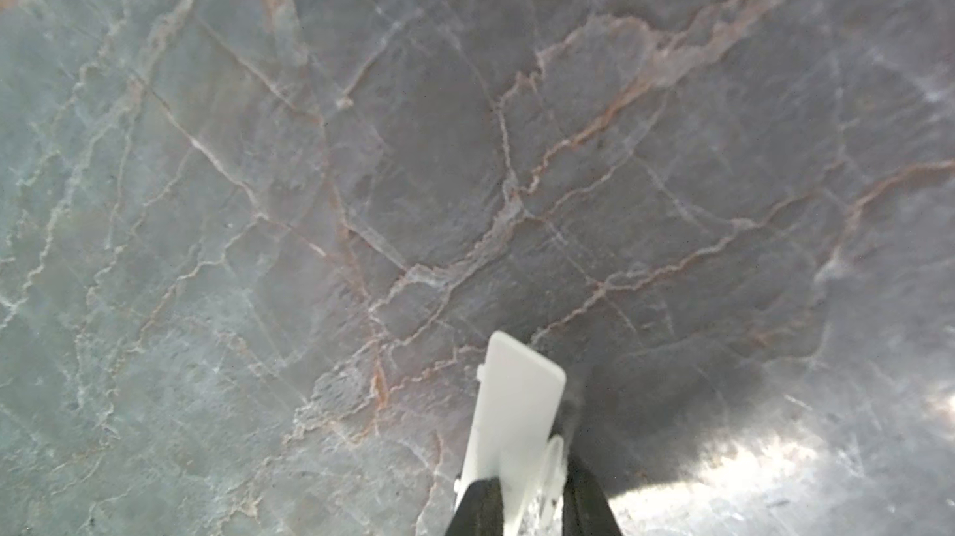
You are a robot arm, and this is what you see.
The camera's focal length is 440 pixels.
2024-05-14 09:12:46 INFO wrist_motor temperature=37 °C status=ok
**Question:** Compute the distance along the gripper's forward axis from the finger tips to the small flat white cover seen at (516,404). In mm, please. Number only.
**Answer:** 9

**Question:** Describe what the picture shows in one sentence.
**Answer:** A flat white piece, with dark gripper tips at the bottom edge of the view, is seen against a grey stone-look surface with pale and rust-coloured veins and a bright glare at the lower right.

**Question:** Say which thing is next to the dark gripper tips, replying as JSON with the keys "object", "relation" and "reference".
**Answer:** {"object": "flat white piece", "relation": "next to", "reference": "dark gripper tips"}

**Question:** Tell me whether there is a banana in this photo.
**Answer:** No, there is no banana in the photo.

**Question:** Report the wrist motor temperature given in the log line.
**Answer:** The wrist motor temperature is 37 °C.

